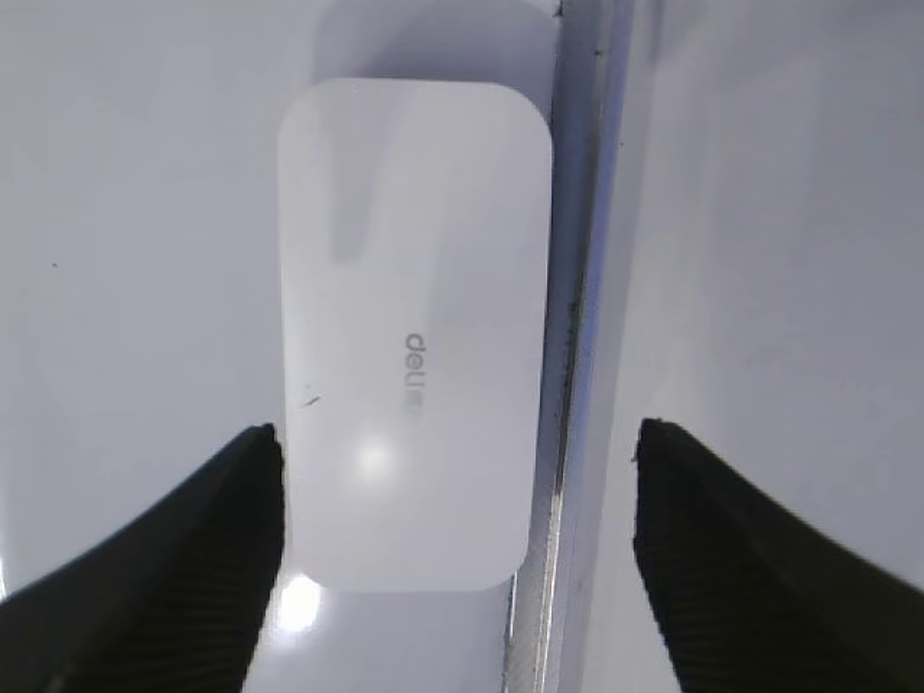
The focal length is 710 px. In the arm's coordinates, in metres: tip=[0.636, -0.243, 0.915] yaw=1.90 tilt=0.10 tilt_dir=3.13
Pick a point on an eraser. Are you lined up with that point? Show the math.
Eraser: at (412, 390)
Spot straight below the gripper: (446, 340)
Gap right in the picture: about -0.009 m
Gap up in the picture: about -0.014 m
Picture right, in the arm's axes = (cos(yaw), sin(yaw)) = (cos(1.90), sin(1.90)) = (-0.323, 0.946)
Picture up, in the arm's axes = (-sin(yaw), cos(yaw)) = (-0.946, -0.323)
Move = gap right * picture right + gap up * picture up = -0.009 * (-0.323, 0.946) + (-0.014) * (-0.946, -0.323) = (0.016, -0.004) m
Goal = tip + move = (0.636, -0.243) + (0.016, -0.004) = (0.652, -0.247) m
Length of the move = sqrt(0.016^2 + (-0.004)^2) = 0.016 m
Lined up (within 0.02 m)? 0.016 < 0.02, so yes
